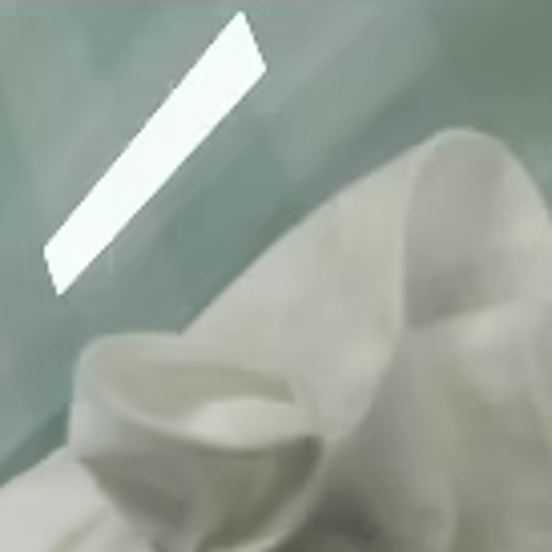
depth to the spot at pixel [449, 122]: 16cm
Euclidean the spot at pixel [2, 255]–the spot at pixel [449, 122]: 15cm
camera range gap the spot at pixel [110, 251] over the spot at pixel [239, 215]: 3cm
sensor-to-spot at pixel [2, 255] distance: 26cm
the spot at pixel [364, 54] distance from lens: 17cm
